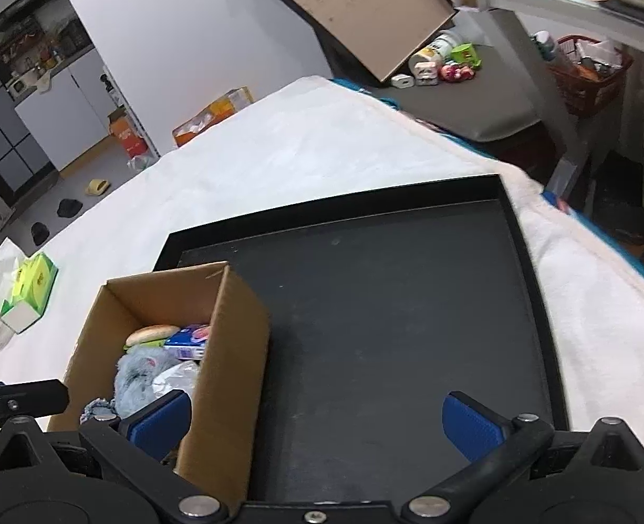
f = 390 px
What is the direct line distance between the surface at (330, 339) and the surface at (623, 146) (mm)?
I'd say 791 millimeters.
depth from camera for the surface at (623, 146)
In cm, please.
64.5 centimeters, roughly.
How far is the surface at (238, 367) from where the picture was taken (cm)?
28.9 centimeters from the camera.
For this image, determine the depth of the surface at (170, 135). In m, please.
Depth: 1.571 meters.
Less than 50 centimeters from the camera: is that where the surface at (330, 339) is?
Yep.
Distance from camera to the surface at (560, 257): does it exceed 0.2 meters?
Yep.
